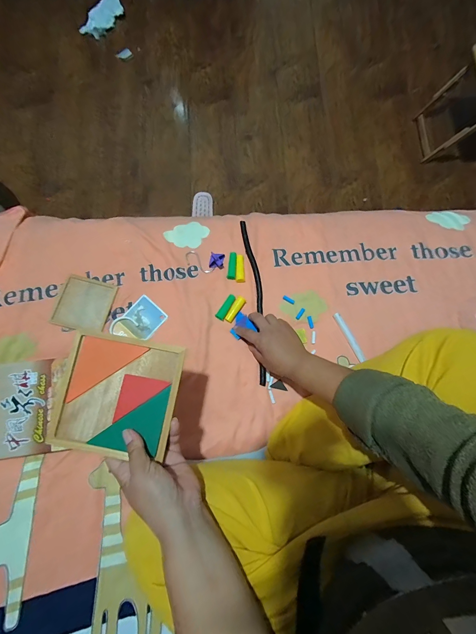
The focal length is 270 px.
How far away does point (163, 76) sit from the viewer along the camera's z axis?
128.6 cm

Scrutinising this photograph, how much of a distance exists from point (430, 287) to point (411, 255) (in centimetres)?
8.0

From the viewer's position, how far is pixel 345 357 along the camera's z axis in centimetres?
56.0

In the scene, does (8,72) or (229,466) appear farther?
(8,72)

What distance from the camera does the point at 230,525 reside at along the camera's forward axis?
1.084 ft

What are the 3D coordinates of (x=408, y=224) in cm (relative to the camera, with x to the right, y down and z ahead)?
(38.8, -21.1, 62.4)

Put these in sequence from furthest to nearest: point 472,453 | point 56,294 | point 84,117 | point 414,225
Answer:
point 84,117 > point 414,225 > point 56,294 > point 472,453

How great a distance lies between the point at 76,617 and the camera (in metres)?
0.46

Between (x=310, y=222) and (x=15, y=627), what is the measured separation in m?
0.92

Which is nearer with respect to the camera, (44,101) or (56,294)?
(56,294)

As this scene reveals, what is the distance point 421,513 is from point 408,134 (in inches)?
59.76

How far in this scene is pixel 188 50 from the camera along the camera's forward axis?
1324mm

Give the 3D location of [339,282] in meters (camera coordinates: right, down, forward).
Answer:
(0.220, -0.075, 0.595)

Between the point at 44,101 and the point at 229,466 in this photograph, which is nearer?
the point at 229,466

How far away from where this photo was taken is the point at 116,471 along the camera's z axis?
0.33 meters

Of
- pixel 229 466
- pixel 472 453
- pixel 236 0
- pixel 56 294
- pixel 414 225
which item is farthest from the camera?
pixel 236 0

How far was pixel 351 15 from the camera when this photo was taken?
1.46 metres

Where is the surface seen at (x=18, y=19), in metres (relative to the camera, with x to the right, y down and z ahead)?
(-1.021, -1.382, 1.275)

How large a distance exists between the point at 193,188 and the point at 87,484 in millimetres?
1088

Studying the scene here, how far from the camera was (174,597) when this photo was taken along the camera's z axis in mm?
270

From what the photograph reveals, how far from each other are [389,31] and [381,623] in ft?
7.24

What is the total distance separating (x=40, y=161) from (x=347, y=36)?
154.7 centimetres

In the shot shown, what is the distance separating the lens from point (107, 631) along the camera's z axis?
0.45 m
